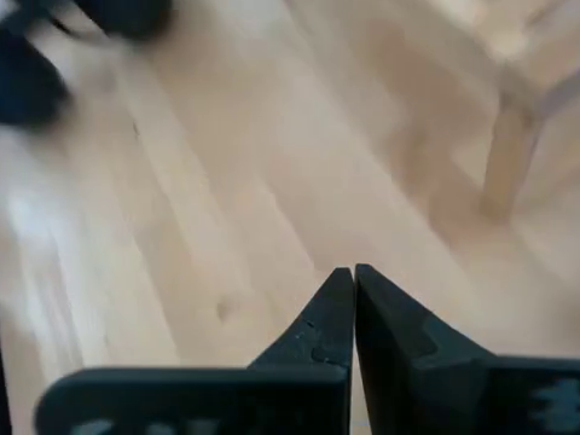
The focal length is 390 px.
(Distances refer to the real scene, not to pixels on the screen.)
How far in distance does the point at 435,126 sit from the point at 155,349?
0.305m

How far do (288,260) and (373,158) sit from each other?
11.0cm

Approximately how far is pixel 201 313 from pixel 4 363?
233 mm

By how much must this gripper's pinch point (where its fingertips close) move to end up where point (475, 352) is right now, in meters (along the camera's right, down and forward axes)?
(0.013, 0.003, -0.047)

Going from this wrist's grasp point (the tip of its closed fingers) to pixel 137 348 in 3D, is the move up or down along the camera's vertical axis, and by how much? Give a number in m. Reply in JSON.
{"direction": "down", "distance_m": 0.098}

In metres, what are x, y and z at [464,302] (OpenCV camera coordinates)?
(0.123, 0.060, 0.265)

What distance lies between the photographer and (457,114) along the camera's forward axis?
30.5 cm

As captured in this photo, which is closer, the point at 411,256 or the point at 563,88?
the point at 563,88

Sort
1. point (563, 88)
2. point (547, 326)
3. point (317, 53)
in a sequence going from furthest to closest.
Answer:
point (317, 53), point (547, 326), point (563, 88)

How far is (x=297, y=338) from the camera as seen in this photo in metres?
0.065

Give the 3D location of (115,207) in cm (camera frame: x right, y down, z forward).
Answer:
(-17.9, -1.1, 41.2)

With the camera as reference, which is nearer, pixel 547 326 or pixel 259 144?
pixel 547 326

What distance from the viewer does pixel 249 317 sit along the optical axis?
0.323m

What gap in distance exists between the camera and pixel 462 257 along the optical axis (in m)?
0.274

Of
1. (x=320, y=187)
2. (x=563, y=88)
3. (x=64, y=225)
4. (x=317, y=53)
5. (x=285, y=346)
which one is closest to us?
(x=285, y=346)

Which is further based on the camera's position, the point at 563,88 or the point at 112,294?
the point at 112,294

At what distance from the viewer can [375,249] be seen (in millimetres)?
299

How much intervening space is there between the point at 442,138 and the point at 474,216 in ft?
0.226

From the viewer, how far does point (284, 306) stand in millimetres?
314

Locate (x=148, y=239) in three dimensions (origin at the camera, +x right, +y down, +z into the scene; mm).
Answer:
(-136, 22, 384)

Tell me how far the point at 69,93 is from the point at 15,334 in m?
0.284

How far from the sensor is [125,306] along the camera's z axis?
0.372 metres

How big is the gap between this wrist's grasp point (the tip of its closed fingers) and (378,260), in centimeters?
19.5

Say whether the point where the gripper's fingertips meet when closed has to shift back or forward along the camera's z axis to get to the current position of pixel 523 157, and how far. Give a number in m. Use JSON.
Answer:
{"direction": "forward", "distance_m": 0.099}

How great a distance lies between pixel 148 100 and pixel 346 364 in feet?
1.445

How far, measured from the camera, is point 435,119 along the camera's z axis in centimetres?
31.0

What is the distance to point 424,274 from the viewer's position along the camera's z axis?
280 millimetres
